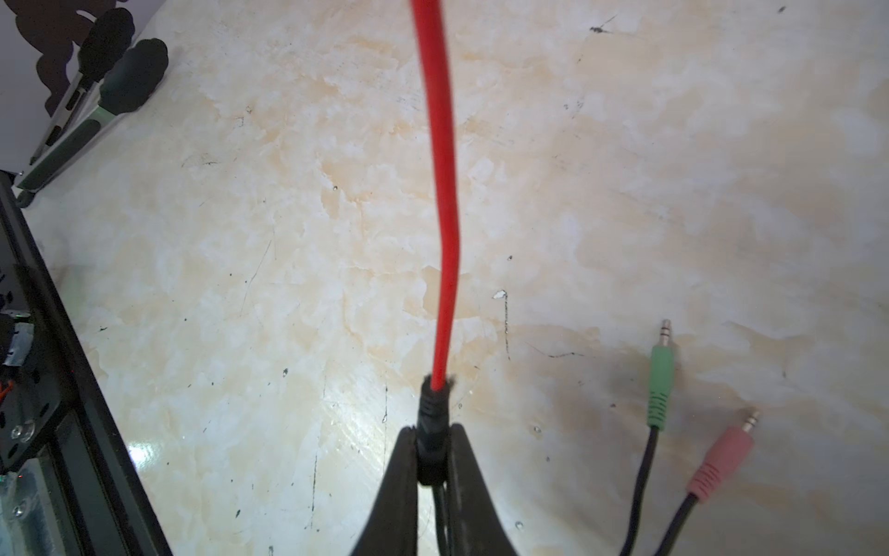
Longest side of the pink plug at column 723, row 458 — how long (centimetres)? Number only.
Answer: 4.1
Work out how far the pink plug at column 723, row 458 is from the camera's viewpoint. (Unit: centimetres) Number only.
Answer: 12.9
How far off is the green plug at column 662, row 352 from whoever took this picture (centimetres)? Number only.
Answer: 14.5
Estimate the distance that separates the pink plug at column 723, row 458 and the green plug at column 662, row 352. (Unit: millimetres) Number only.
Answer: 43
